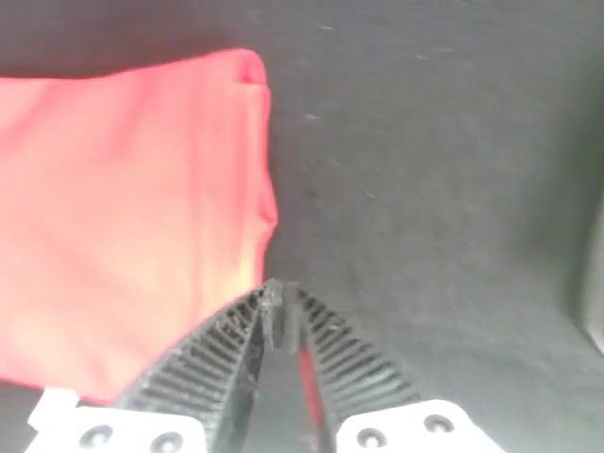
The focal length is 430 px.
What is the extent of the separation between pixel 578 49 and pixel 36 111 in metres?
0.276

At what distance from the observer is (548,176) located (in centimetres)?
20.4

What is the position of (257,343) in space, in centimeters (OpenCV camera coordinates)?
(-1.0, 3.1, 10.6)

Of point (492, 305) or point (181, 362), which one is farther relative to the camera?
point (492, 305)

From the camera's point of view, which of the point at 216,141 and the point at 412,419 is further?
the point at 216,141

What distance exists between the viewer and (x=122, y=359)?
227 mm

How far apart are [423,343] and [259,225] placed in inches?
3.92

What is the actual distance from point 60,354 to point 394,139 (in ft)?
0.687

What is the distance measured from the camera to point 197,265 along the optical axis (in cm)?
22.1

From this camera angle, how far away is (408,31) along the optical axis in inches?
8.25

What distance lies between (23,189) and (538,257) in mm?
267

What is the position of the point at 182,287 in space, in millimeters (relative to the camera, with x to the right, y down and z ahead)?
(-59, 35, 222)

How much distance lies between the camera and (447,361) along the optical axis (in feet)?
0.685

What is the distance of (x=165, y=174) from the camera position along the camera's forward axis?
8.79 inches

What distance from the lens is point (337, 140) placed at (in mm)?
213

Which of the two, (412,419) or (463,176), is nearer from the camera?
(412,419)

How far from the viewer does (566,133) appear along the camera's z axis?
0.666 feet

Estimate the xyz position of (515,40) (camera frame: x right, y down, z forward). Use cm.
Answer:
(10.4, -8.6, 20.5)

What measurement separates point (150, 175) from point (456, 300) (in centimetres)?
16.6

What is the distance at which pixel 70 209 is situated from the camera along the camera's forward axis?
0.754ft

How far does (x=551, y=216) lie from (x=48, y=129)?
0.259m
